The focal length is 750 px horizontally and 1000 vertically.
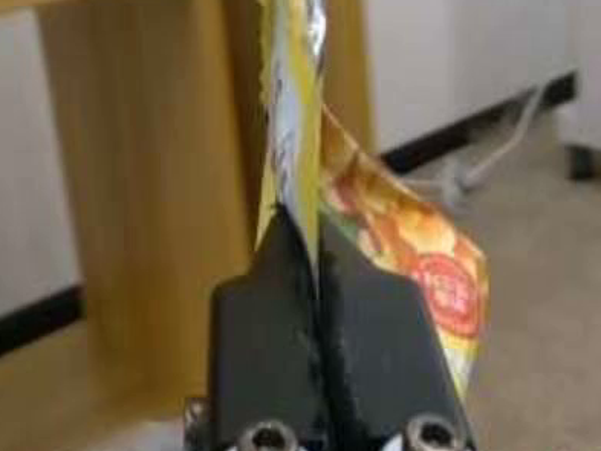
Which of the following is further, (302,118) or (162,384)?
(162,384)

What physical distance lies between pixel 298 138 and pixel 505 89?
153.6 centimetres

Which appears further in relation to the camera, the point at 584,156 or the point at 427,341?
the point at 584,156

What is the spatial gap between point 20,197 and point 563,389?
72.6 centimetres

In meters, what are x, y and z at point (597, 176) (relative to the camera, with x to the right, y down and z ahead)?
(0.515, -0.063, 1.347)

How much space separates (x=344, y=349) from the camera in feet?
0.365

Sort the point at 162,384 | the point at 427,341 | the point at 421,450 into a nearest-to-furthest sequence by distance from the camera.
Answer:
1. the point at 421,450
2. the point at 427,341
3. the point at 162,384

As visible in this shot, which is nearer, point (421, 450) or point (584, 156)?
point (421, 450)

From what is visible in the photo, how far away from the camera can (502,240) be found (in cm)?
115.6

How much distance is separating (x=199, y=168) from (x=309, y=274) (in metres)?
0.438

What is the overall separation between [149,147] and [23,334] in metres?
0.545

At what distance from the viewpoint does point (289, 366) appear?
110mm

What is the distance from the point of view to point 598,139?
4.136 ft

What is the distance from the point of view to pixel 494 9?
1.554m

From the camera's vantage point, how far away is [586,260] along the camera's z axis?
3.519ft

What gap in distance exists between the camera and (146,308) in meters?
0.682

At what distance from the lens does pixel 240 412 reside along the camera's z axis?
10.2cm

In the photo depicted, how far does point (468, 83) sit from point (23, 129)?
0.906 metres

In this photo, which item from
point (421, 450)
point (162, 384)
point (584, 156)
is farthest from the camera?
point (584, 156)

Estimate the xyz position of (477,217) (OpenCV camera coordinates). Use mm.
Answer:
(288, -8, 1250)

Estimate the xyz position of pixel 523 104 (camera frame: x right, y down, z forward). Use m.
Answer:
(0.469, -0.191, 1.629)

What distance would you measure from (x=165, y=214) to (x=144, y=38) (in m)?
0.110

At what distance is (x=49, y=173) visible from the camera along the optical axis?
3.410 feet
